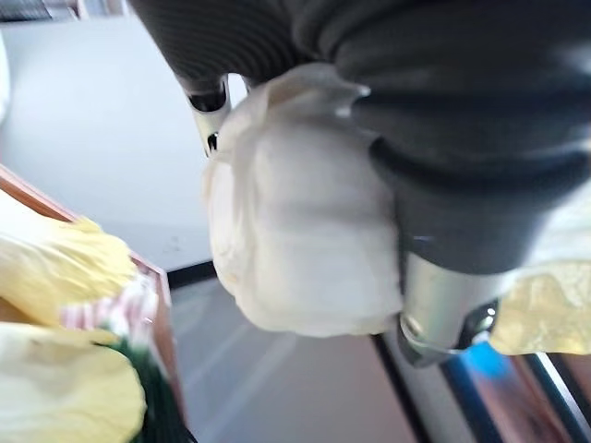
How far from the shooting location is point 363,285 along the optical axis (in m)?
0.09

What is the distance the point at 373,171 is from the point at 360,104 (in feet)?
0.06

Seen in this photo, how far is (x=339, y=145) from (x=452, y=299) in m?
0.05

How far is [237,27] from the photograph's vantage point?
0.242 feet

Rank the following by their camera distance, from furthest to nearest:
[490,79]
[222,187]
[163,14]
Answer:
[222,187]
[163,14]
[490,79]

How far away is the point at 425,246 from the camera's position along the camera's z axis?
73 millimetres

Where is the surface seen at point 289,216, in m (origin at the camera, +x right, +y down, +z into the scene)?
(-0.004, -0.004, 0.084)

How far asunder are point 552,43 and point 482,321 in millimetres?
70

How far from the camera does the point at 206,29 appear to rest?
76 millimetres

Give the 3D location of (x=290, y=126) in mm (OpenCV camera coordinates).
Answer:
(-4, -30, 82)

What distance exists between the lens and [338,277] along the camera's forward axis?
88 millimetres

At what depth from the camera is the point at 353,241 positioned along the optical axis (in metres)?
0.08

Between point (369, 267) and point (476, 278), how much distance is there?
28 millimetres

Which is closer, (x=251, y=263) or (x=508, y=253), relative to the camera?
(x=508, y=253)

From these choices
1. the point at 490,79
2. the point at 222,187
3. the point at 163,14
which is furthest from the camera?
the point at 222,187

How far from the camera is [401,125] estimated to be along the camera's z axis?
0.06 metres

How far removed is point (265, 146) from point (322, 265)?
0.04 meters

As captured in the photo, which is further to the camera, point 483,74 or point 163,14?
point 163,14

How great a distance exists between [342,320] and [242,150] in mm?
65

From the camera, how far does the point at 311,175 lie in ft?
0.27

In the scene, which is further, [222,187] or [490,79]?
[222,187]

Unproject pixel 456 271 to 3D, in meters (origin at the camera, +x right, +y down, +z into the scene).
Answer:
(0.040, 0.011, 0.072)

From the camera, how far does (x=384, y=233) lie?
83 mm
